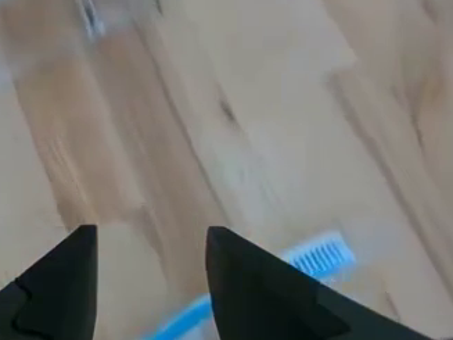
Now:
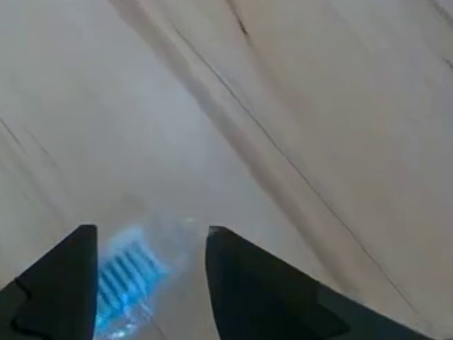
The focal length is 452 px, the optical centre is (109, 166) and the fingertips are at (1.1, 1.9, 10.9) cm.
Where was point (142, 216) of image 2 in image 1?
[340, 227]
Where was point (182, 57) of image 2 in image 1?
[377, 147]
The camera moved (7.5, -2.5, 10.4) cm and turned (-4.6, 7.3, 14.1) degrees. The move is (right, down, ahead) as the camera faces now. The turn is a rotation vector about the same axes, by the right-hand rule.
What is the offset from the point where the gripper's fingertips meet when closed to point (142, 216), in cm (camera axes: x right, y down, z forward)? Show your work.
In image 1: (340, 227)
Lens distortion: small
Without the rotation = (340, 227) rotated by (4.6, -7.3, -14.1) degrees = (274, 141)
Shift in x = 274 - 142 = 132 px
Pixels from centre = 274 - 109 = 165 px
Depth = (focal length * move right - pixels from centre * move ahead) / shift = (452 * 7.5 - 165 * 10.4) / 132 = (3390 - 1716) / 132 = 1674 / 132 = 12.7 cm
Right of the camera = (x - centre x) * depth / focal length = (142 - 109) * 12.7 / 452 = 0.9 cm
Down from the camera = (y - centre y) * depth / focal length = (216 - 166) * 12.7 / 452 = 1.4 cm
Offset = (right, down, depth) - fingertips = (0.9, 1.4, 12.7) - (1.1, 1.9, 10.9) = (-0.2, -0.5, 1.8) cm
Between the fingers? no
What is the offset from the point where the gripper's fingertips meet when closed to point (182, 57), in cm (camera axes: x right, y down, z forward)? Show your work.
In image 1: (377, 147)
Lens distortion: small
Without the rotation = (377, 147) rotated by (4.6, -7.3, -14.1) degrees = (291, 58)
Shift in x = 291 - 182 = 109 px
Pixels from centre = 291 - 109 = 182 px
Depth = (focal length * move right - pixels from centre * move ahead) / shift = (452 * 7.5 - 182 * 10.4) / 109 = (3390 - 1892.8) / 109 = 1497.2 / 109 = 13.7 cm
Right of the camera = (x - centre x) * depth / focal length = (182 - 109) * 13.7 / 452 = 2.2 cm
Down from the camera = (y - centre y) * depth / focal length = (57 - 166) * 13.7 / 452 = -3.3 cm
Offset = (right, down, depth) - fingertips = (2.2, -3.3, 13.7) - (1.1, 1.9, 10.9) = (1.1, -5.2, 2.8) cm
Between the fingers? no
